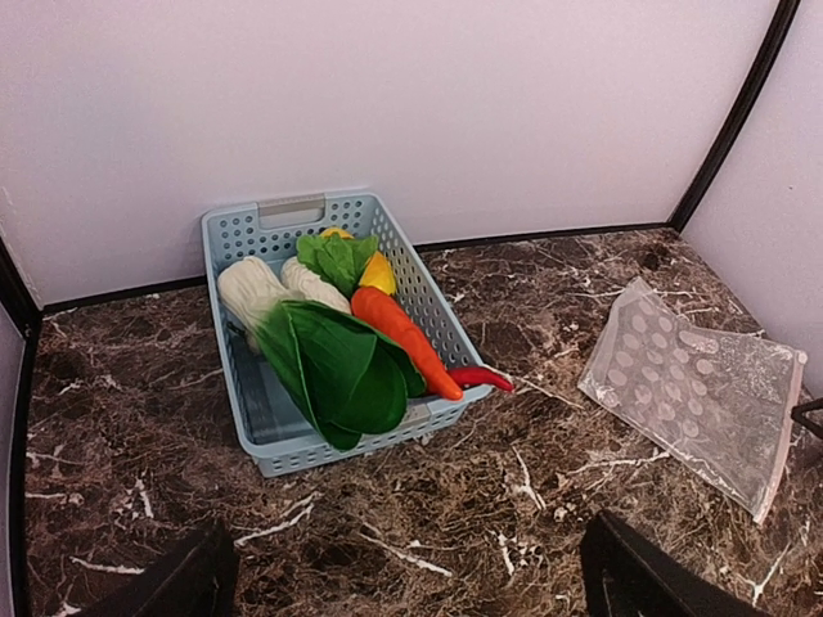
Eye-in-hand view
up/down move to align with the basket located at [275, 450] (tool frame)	12.1 cm down
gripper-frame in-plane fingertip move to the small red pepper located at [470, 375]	5.3 cm to the right, 10.7 cm down
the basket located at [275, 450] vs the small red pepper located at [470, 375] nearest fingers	basket
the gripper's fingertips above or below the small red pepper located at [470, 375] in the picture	below
